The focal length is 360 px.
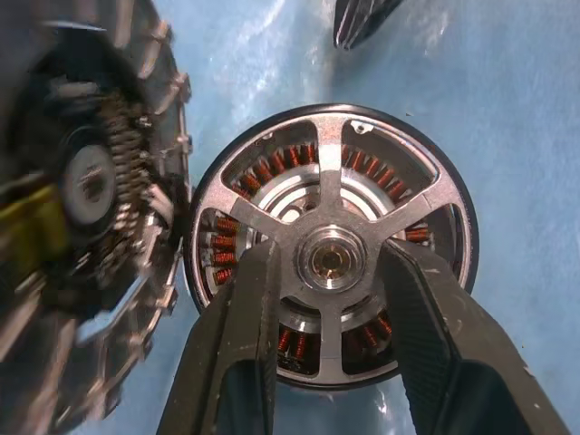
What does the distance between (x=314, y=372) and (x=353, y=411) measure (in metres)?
0.037

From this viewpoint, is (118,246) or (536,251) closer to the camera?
(118,246)

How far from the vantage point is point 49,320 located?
6.6cm

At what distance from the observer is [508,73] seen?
183mm

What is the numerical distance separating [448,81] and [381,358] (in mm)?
149

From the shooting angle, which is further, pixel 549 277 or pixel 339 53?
pixel 339 53

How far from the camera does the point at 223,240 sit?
4.10 inches

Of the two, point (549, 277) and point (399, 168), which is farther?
point (549, 277)

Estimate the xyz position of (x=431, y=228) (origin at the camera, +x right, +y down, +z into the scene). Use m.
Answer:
(0.040, 0.002, 0.104)

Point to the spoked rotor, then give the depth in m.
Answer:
(331, 245), 0.097 m

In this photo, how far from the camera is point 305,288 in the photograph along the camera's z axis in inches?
3.88

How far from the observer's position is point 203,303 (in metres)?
0.100

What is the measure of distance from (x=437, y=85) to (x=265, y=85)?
88 millimetres

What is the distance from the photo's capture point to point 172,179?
10.6 cm

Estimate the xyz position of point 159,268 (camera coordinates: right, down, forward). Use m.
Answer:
(-0.038, 0.013, 0.103)

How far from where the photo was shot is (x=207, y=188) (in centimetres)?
10.1

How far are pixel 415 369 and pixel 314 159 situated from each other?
2.43 inches

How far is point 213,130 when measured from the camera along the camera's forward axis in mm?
176
